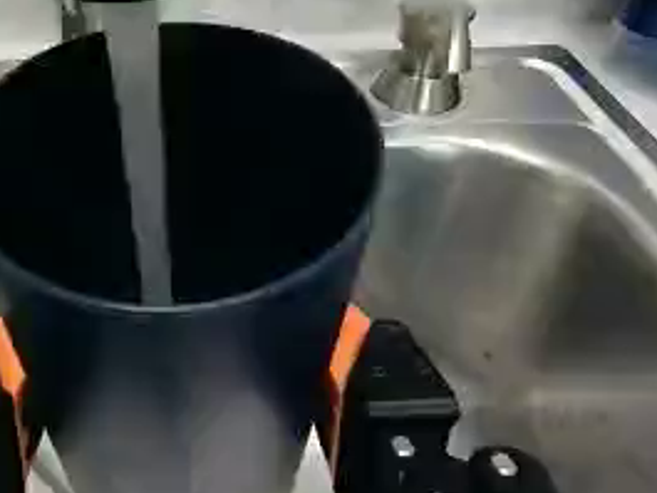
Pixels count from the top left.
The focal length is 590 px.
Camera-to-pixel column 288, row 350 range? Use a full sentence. The distance between the lens and pixel column 288, row 350 is 3.9 in.
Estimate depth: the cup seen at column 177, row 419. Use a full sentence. From the viewpoint of this photo, the cup seen at column 177, row 419 is 4.1 in away.
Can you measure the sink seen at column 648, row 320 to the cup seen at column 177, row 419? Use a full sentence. The distance separating the sink seen at column 648, row 320 and the cup seen at column 177, row 419 is roughly 10.6 in.
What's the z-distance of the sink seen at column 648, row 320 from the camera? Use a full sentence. The camera sees the sink seen at column 648, row 320 at a depth of 12.4 in.
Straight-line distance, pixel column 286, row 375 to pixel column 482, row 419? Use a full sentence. In the real scene, pixel column 286, row 375 and pixel column 482, row 419 are separated by 14.1 in, point to point.
